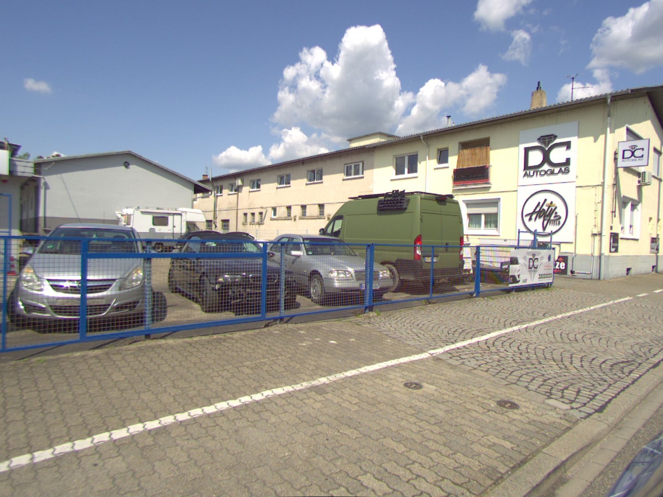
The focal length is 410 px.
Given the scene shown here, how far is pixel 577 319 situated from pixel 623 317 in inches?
47.7

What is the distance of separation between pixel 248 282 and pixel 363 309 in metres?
2.32

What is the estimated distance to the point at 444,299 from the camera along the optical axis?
966 cm

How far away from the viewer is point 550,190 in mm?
18543

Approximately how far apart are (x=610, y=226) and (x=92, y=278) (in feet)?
60.9

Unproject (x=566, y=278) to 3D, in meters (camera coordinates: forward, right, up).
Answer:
(16.65, 9.43, -1.17)

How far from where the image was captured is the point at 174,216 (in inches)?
1050

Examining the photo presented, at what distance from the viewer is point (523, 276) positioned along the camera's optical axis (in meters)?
11.8

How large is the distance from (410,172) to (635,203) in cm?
1107

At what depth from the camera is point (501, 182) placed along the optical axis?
20266mm

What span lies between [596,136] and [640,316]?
11.6m

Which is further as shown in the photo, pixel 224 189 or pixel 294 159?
pixel 224 189

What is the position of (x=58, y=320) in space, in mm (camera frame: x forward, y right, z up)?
(5217, -3484, -884)

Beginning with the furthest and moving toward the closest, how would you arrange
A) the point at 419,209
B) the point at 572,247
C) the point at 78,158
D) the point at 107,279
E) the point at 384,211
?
1. the point at 78,158
2. the point at 572,247
3. the point at 384,211
4. the point at 419,209
5. the point at 107,279

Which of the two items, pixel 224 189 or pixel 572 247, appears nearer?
pixel 572 247

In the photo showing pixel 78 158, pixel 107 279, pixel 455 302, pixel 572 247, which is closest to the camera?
pixel 107 279

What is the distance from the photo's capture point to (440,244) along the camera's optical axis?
10669 mm

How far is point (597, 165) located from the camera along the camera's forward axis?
17184 mm

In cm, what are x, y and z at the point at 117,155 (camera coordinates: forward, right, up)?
(3080, -1614, 679)

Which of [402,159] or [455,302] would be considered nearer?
[455,302]

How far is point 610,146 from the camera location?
16.8 m

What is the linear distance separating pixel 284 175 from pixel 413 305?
2756 cm

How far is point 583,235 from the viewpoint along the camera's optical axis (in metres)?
17.6
